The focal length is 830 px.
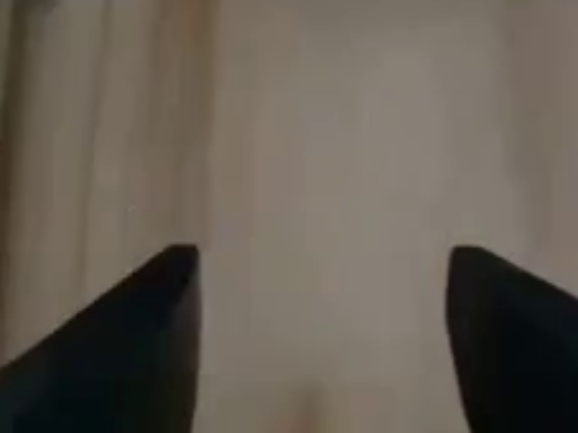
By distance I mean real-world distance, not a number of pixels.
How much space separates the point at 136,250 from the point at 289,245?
5.7 centimetres

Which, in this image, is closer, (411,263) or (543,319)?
(543,319)

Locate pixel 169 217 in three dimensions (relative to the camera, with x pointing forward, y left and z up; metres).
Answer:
(0.307, 0.045, 0.000)

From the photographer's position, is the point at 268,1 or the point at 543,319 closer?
the point at 543,319

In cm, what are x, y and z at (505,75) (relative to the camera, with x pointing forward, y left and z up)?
(29.7, -7.8, 5.1)

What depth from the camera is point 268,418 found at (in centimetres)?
28.2

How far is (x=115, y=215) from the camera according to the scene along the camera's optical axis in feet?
1.02

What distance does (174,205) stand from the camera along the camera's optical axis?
1.009 ft

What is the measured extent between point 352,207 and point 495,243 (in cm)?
5.0

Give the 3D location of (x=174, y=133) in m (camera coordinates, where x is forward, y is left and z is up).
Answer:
(0.315, 0.044, 0.032)

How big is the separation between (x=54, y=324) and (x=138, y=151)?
71 millimetres

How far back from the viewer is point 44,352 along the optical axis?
0.250 ft

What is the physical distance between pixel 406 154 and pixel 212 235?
0.08 metres

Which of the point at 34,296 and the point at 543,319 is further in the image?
the point at 34,296

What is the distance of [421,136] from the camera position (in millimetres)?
297

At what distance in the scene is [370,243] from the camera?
291 millimetres

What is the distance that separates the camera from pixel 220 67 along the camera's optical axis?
319 millimetres

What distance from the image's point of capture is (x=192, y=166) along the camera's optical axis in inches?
12.21

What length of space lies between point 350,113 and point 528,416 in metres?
0.23

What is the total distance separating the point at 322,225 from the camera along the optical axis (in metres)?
0.30

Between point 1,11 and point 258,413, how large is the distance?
0.550 feet
